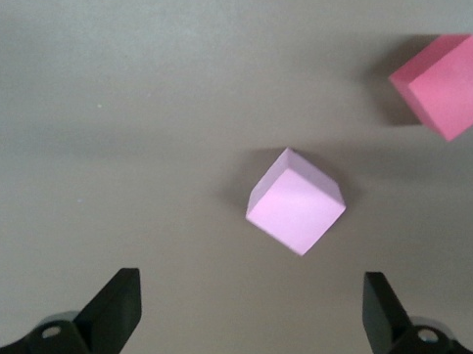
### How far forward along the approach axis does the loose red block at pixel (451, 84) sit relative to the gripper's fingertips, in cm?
13.8

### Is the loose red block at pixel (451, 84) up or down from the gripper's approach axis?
up

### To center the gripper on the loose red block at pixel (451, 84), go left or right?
right

